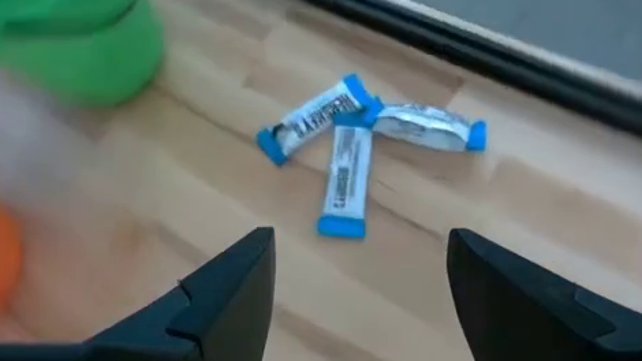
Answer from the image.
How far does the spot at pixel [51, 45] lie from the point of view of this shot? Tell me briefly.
Relative to the camera, the spot at pixel [51, 45] sits at a depth of 296 millimeters.
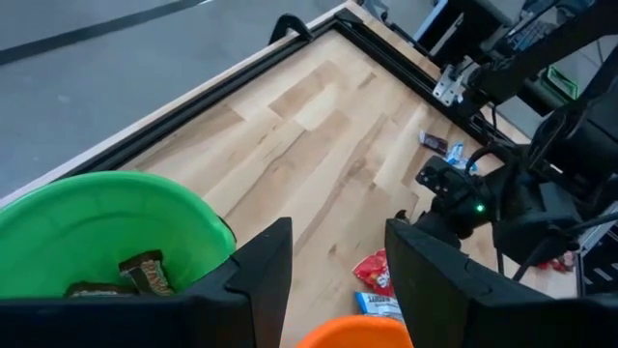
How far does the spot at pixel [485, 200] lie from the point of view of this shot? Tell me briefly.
Relative to the camera, the spot at pixel [485, 200] sits at a depth of 383 millimeters.
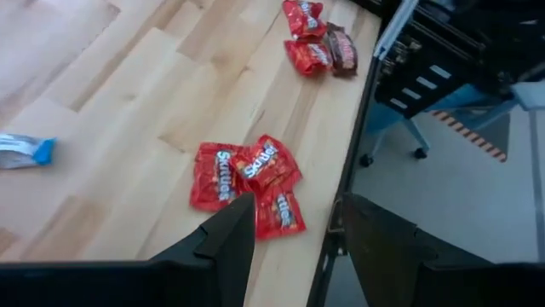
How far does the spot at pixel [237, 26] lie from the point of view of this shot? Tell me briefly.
Relative to the camera, the spot at pixel [237, 26] sits at a depth of 417 millimeters.
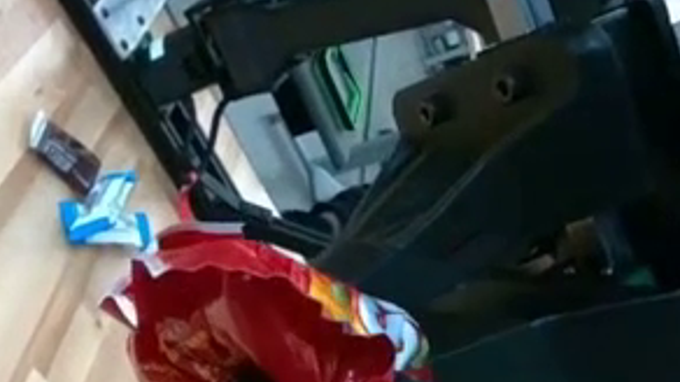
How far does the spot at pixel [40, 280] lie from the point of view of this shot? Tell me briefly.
Relative to the camera, the spot at pixel [40, 280] sits at a depth of 481 millimeters.
